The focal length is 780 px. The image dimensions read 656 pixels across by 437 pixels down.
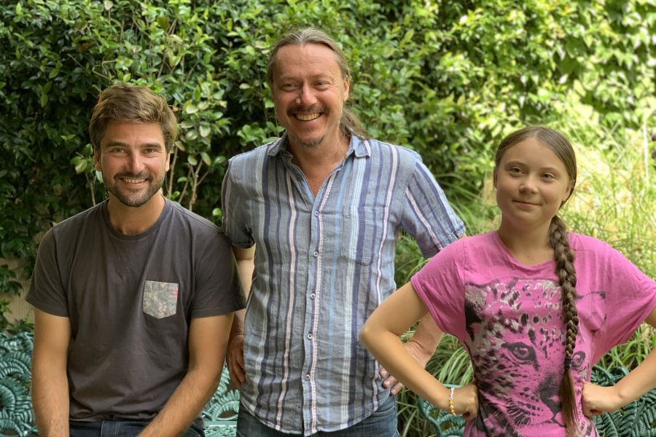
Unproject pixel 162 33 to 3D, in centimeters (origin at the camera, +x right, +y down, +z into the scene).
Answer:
(-87, -97, 409)

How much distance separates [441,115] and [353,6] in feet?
3.03

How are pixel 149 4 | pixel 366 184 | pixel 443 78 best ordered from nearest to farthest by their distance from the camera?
1. pixel 366 184
2. pixel 149 4
3. pixel 443 78

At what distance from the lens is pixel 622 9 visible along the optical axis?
6172mm

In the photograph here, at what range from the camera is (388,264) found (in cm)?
236

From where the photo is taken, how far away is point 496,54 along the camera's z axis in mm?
5805

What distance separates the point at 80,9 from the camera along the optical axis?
4.12m

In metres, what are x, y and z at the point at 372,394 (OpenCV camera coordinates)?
(0.13, 0.51, 2.26)

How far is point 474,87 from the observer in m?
5.76

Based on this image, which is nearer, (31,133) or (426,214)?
(426,214)

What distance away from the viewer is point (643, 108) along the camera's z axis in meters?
6.27

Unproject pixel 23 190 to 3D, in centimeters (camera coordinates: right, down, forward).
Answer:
(-183, -17, 471)

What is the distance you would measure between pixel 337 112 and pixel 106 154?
75 cm

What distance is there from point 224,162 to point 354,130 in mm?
2146

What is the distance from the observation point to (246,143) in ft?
14.1

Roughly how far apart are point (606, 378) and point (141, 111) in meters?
1.92

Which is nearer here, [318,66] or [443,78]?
[318,66]

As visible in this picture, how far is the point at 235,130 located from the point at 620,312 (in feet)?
9.94

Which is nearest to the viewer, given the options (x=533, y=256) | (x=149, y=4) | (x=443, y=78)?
(x=533, y=256)

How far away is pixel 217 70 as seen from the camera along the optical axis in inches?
182

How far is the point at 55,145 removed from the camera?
4527mm

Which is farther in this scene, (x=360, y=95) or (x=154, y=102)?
(x=360, y=95)

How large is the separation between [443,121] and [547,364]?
142 inches
